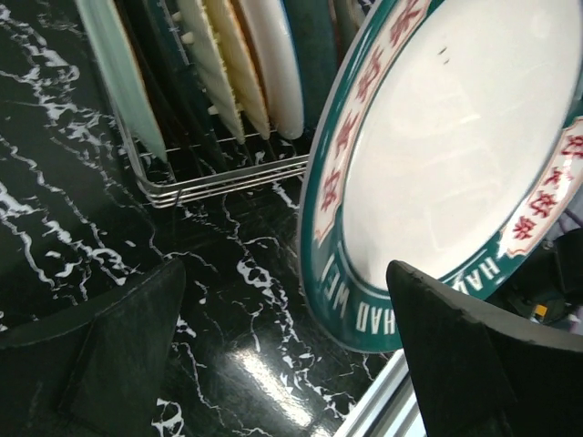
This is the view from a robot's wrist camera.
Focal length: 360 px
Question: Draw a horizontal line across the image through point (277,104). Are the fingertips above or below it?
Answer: below

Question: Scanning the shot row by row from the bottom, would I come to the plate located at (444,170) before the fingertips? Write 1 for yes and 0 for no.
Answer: 0

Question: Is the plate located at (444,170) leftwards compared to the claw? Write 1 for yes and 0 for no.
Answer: 0

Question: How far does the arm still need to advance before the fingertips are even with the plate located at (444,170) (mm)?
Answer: ~44 mm

